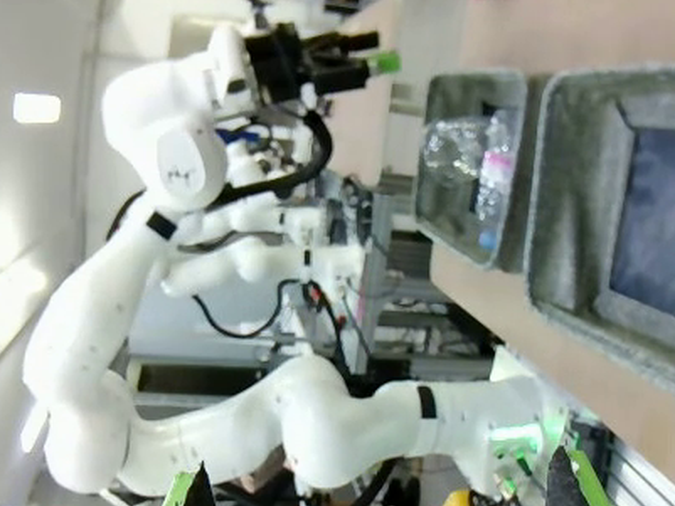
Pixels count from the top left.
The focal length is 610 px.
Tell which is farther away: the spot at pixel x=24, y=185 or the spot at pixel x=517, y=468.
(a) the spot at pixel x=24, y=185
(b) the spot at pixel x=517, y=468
a
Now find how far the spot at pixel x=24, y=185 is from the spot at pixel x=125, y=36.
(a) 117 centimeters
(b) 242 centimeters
b
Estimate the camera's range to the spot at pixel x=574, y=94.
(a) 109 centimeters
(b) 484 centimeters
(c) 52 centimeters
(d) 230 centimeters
c
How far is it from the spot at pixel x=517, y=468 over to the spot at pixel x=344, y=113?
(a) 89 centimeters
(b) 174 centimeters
b
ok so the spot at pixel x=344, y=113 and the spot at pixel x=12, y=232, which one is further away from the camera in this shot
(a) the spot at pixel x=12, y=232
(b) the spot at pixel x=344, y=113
a
